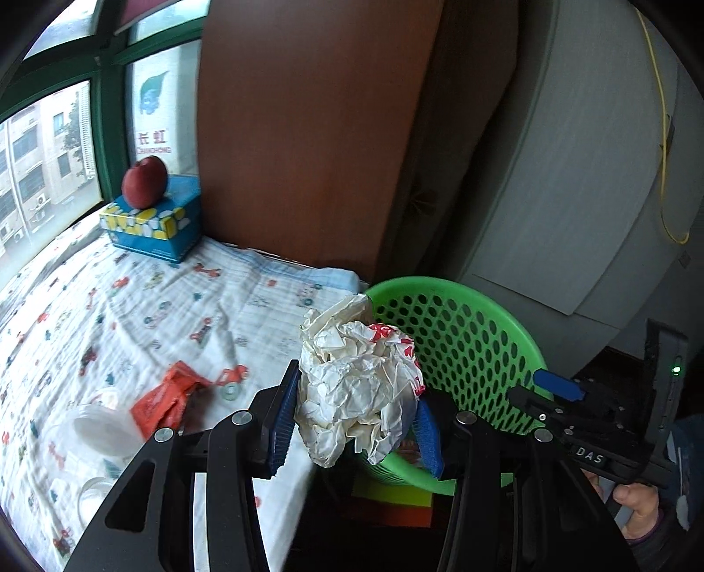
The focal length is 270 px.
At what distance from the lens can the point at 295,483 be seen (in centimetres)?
19.4

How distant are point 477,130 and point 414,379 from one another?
58.9 cm

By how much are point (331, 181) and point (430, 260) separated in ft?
1.727

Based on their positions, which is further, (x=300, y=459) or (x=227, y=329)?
(x=227, y=329)

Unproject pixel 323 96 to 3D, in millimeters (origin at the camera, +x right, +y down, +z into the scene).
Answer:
(-31, -226, 239)

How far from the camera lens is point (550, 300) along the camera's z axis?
57.2 cm

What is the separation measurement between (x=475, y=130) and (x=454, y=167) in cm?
10.6

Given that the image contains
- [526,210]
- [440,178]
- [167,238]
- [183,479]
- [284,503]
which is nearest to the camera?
[183,479]

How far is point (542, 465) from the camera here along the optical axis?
0.160 feet

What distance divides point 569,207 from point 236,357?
0.656m

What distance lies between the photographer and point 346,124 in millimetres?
258

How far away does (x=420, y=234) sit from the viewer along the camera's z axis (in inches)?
26.39

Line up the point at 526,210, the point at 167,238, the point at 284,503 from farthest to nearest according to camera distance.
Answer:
the point at 526,210 → the point at 167,238 → the point at 284,503

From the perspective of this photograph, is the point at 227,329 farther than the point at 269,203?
No

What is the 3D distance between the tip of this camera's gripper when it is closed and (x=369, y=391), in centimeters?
4.2

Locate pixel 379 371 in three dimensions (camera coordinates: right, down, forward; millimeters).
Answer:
(10, 26, 94)

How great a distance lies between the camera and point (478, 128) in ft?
1.484

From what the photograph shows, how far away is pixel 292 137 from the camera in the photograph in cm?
28.0

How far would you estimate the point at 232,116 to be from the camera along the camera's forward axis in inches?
10.62

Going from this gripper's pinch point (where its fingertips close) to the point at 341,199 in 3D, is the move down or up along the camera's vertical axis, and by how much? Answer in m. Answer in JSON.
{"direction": "up", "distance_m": 0.161}

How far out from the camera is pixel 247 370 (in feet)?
0.893

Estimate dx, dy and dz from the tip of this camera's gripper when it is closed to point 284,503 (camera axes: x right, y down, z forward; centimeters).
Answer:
(-5.7, 14.1, 4.9)

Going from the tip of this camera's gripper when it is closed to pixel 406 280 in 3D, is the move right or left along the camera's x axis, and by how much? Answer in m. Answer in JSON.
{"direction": "right", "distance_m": 0.071}

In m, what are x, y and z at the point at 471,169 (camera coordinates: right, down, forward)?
(0.300, -0.324, 0.571)

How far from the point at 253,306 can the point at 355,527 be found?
1.420 ft

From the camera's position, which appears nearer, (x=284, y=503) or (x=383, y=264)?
(x=284, y=503)

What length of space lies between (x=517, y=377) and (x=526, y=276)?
35.5 cm
